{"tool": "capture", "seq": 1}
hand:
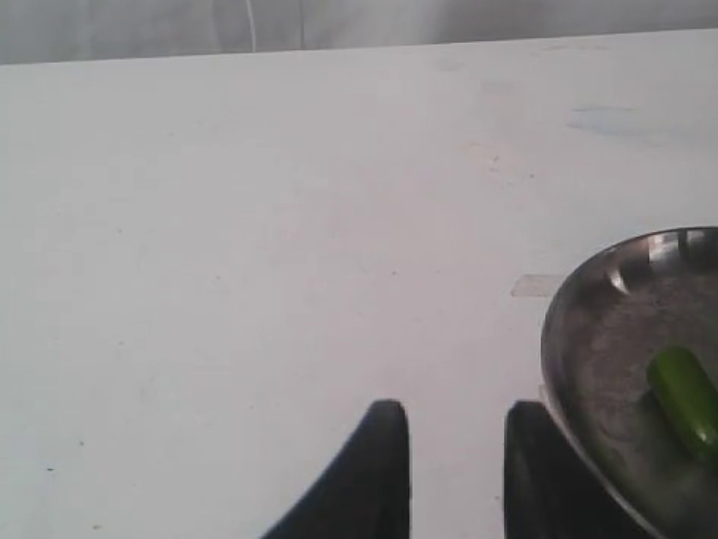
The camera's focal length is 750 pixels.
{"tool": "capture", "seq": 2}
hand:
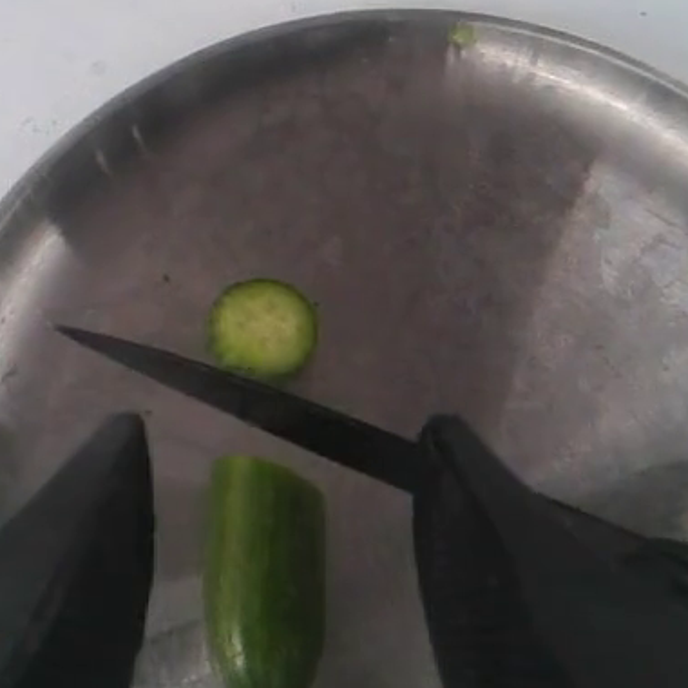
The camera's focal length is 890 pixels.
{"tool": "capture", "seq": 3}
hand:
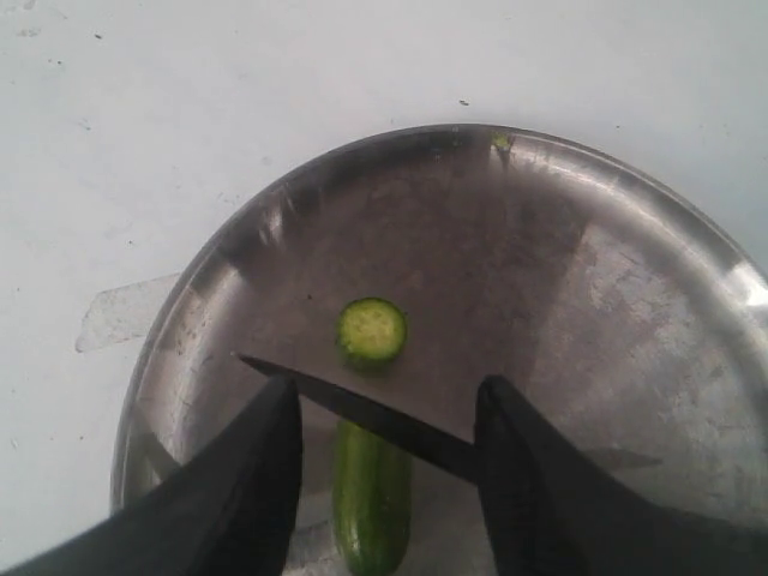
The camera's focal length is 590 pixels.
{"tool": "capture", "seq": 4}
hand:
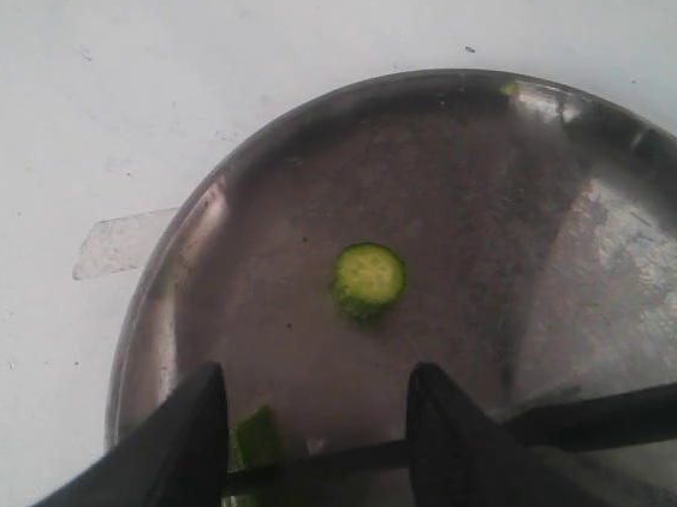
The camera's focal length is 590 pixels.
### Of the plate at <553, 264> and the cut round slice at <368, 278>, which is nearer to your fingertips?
The cut round slice

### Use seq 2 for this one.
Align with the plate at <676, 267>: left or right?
Right

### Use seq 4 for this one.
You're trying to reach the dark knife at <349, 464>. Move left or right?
Right

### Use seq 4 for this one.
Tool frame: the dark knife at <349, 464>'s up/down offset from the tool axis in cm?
Down by 5.8 cm

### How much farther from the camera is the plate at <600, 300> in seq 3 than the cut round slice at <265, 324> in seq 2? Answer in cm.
4.2 cm

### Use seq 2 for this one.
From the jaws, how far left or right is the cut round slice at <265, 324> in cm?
Left by 0.4 cm

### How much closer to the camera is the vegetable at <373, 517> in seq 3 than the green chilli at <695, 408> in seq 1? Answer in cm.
14.7 cm

